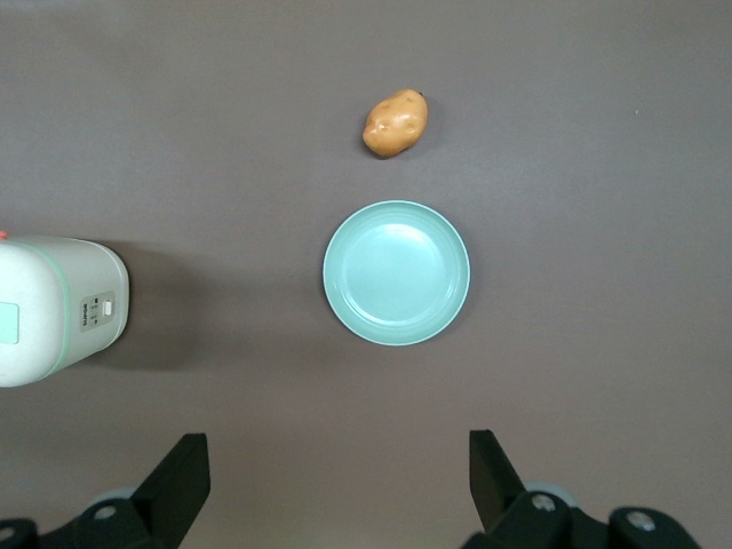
**Question:** What's bigger in reality, the orange-brown potato or the round pale green plate at x=395, y=272?
**Answer:** The round pale green plate

**Question:** Ignoring horizontal offset, is the round pale green plate at x=395, y=272 down or up from the orange-brown potato in the frame?
**Answer:** Down

